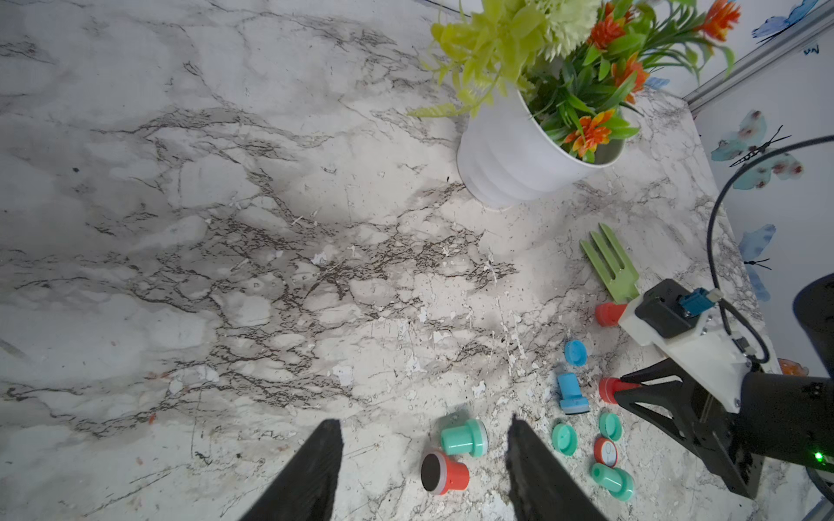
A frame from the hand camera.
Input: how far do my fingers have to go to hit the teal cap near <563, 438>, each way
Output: The three-part move needed to put the fingertips on the teal cap near <563, 438> is 0.143 m to the right, 0.190 m down and 0.127 m forward.
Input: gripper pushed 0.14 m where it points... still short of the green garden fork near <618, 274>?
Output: yes
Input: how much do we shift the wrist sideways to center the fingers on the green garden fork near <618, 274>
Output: Compared with the fingertips, the green garden fork near <618, 274> sits off to the side by 0.260 m to the right.
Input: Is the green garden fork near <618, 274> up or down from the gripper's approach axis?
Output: In the gripper frame, the vertical direction toward the green garden fork near <618, 274> is down.
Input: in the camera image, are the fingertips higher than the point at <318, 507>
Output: Yes.
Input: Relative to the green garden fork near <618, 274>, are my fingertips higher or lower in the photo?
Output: The fingertips are lower in the photo.
